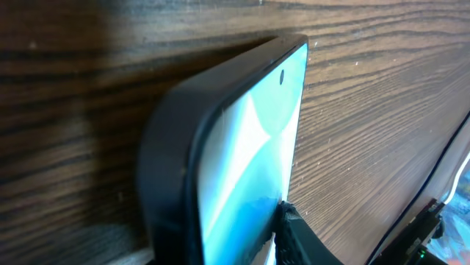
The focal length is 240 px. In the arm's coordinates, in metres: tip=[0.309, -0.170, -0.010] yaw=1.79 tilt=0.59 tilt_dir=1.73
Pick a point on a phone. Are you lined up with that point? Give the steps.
Phone: at (193, 202)
Where the gripper would land: (233, 217)
Offset right in the picture: about -0.023 m
Offset up in the picture: about 0.036 m
Picture right, in the arm's axes = (cos(yaw), sin(yaw)) = (cos(1.79), sin(1.79)) = (-0.217, 0.976)
Picture up, in the arm's axes = (-sin(yaw), cos(yaw)) = (-0.976, -0.217)
Move = offset right * picture right + offset up * picture up = -0.023 * (-0.217, 0.976) + 0.036 * (-0.976, -0.217) = (-0.030, -0.030) m
Target = tip + move = (0.309, -0.170) + (-0.030, -0.030) = (0.279, -0.200) m
Distance to move = sqrt((-0.030)^2 + (-0.030)^2) = 0.042 m
Lined up (within 0.02 m)? 0.042 >= 0.02, so no
